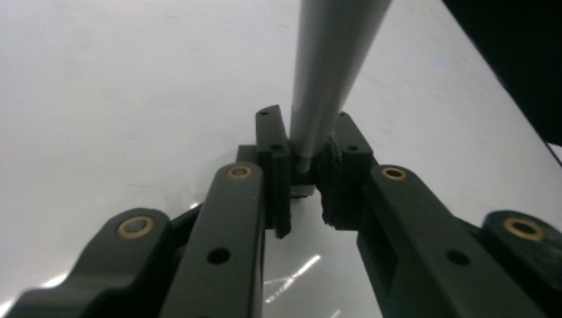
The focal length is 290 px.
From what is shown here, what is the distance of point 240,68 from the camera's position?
0.13m

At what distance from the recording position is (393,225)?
0.211ft

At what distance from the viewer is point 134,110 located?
10.5cm

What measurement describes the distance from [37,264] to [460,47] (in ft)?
0.93

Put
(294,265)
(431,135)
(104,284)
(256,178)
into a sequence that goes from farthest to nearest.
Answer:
1. (431,135)
2. (294,265)
3. (256,178)
4. (104,284)

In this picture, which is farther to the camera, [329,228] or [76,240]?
[329,228]

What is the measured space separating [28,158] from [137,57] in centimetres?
5.2

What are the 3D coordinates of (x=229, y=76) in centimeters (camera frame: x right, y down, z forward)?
(-2.2, -3.6, 12.7)

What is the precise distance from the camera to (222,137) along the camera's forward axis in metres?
0.12

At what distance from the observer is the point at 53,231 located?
0.08m

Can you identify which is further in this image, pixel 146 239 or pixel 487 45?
pixel 487 45

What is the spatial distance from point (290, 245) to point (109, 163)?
7.0 cm

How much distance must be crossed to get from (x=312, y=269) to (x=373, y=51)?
0.14 meters

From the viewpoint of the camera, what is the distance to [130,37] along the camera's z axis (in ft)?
0.38

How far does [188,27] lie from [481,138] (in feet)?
0.63

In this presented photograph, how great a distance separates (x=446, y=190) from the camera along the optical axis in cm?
15.6

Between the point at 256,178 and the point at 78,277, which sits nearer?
the point at 78,277

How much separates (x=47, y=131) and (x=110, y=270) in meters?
0.07

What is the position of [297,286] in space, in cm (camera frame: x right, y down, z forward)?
(0.7, 4.7, 10.4)

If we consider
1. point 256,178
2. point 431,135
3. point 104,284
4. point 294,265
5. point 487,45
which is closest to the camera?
point 104,284

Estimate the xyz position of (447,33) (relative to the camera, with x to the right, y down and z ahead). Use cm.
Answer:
(13.3, -9.9, 22.6)

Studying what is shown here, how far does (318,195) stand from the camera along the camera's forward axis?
0.381 ft

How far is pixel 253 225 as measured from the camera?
0.196 feet
